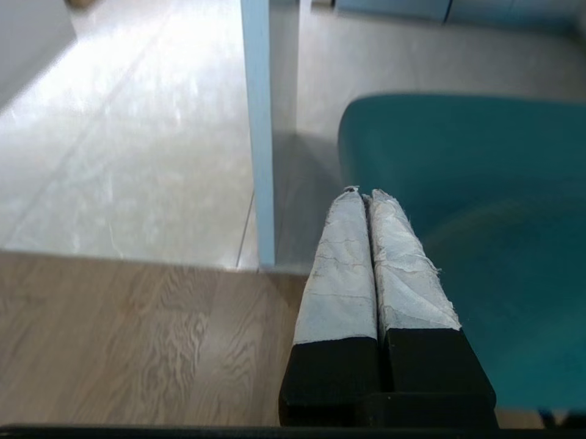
line length point column 211, row 276 to point column 48, row 305 (metres)	0.40
point column 358, row 57 camera distance (metres)	2.00
point column 287, row 316 ↔ point column 21, row 68 distance (metres)	1.44
point column 48, row 305 camera depth (metres)	1.03
farther of point column 287, row 316 and point column 67, row 69	point column 67, row 69
